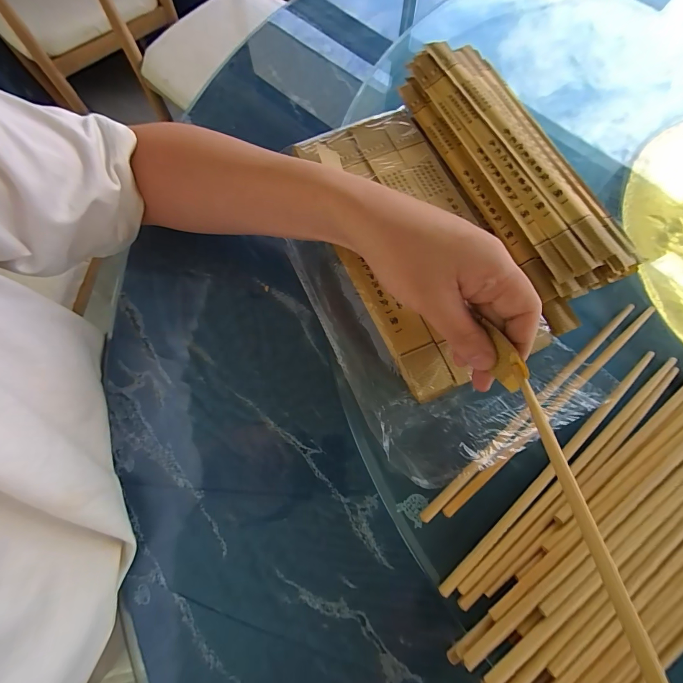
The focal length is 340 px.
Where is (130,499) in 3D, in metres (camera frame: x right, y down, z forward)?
(-0.179, 0.133, 0.285)

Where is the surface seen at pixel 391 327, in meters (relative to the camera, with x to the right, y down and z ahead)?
(0.041, -0.012, 0.277)

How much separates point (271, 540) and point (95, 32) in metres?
1.359

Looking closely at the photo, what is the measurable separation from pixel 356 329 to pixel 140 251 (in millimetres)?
239

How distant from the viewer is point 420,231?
201 mm

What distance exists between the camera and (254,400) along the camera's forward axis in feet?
1.022

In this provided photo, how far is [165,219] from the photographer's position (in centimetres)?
30.6

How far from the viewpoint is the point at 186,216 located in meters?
0.292

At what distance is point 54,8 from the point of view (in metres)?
0.934

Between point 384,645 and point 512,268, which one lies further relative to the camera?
point 384,645

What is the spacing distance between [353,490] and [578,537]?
164 millimetres

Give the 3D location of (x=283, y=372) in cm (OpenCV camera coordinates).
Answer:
(-5.5, 2.9, 32.1)

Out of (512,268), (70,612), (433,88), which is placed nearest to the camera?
(512,268)

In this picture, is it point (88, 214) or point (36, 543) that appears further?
point (88, 214)

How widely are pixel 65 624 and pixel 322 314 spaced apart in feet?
0.885

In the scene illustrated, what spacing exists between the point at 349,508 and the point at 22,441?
0.747 feet

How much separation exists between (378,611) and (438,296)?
249 millimetres

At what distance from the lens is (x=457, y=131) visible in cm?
31.2

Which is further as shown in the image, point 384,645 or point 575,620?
point 384,645

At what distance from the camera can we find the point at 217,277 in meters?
0.347

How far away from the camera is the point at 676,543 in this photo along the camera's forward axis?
0.233 m

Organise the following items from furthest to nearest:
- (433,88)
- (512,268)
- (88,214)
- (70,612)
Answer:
(433,88) → (88,214) → (70,612) → (512,268)

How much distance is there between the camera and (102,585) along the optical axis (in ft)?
0.793
